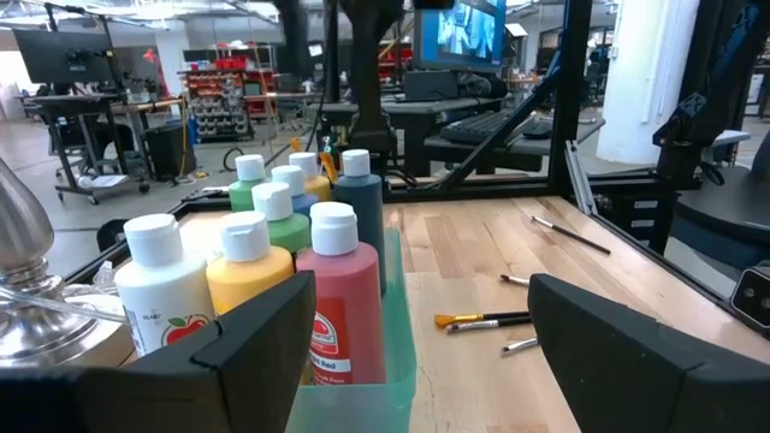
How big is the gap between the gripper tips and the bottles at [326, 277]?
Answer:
My estimate: 13.0 cm.
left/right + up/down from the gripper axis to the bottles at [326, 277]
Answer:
Move the gripper 4.7 cm left and 5.5 cm down.
